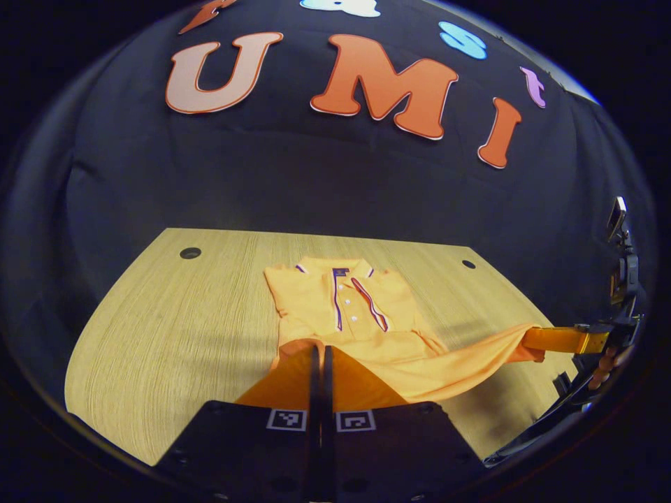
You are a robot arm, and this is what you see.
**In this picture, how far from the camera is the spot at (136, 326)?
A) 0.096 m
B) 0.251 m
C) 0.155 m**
B

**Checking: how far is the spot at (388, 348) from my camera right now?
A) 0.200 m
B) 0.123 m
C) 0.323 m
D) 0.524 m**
C

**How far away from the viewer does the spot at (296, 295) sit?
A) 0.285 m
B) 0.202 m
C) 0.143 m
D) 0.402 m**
D

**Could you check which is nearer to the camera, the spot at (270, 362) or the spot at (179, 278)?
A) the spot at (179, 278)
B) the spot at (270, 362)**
B

